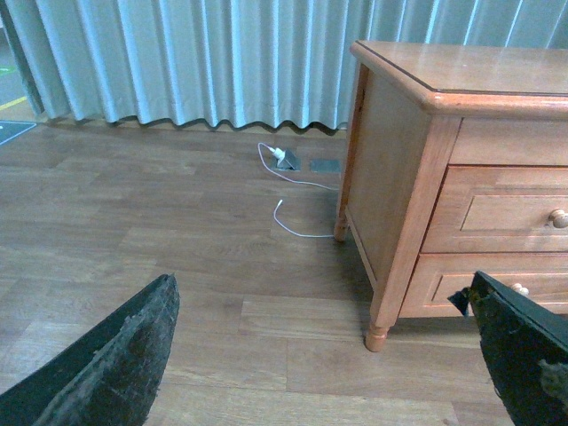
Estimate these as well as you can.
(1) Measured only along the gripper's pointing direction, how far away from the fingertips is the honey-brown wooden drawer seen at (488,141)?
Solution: 34.1 cm.
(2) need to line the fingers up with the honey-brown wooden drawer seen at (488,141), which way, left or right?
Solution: Right.
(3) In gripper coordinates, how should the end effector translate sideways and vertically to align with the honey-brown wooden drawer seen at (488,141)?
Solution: 24.2 cm right, 6.7 cm down.
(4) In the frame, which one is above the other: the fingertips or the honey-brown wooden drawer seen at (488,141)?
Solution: The honey-brown wooden drawer seen at (488,141).
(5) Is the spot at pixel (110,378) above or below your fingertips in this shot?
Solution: Below.
